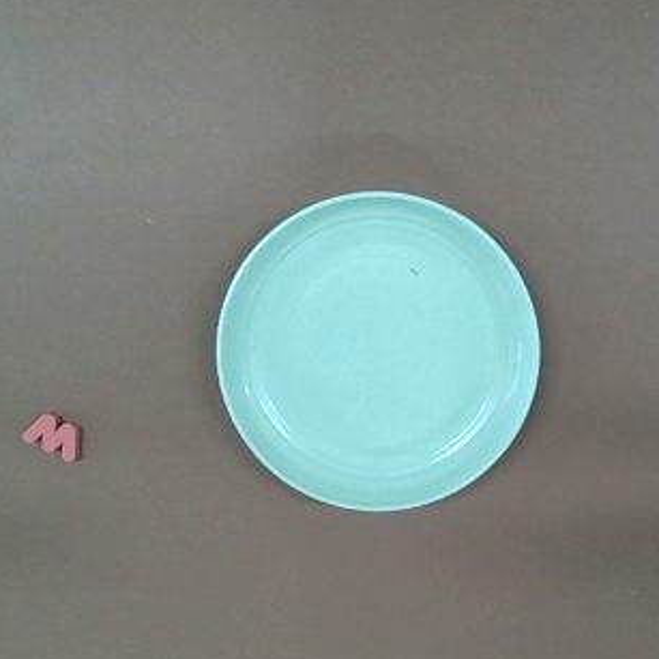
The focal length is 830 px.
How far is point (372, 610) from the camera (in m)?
0.571
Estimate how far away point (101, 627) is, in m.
0.574
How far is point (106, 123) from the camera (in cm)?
50.6
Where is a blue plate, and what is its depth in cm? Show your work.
Pixel: (378, 327)
Opposite edges: (217, 352), (539, 352)
Apparent size = 539 − 217 = 322 px
Physical size ≈ 19.8 cm
Depth = focal length × physical size ÷ apparent size = 830 × 19.8 ÷ 322 = 51.0 cm
